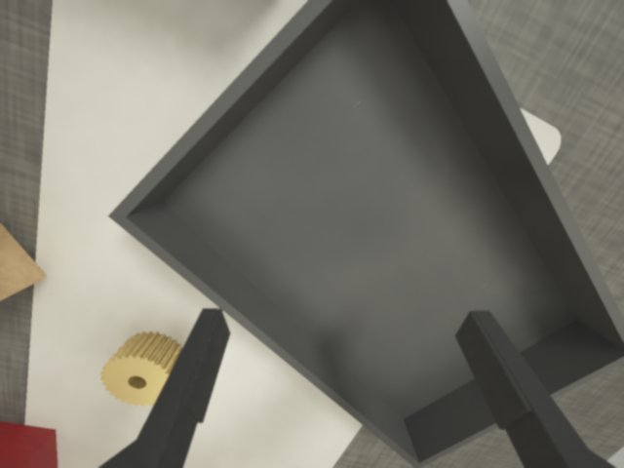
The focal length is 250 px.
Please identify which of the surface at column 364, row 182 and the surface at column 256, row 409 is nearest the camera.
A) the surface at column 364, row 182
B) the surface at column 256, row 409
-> A) the surface at column 364, row 182
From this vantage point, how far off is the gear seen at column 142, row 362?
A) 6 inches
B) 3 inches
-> A) 6 inches
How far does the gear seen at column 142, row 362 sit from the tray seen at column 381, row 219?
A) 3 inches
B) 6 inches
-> B) 6 inches
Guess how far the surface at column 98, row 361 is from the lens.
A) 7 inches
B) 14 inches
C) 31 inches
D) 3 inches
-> A) 7 inches
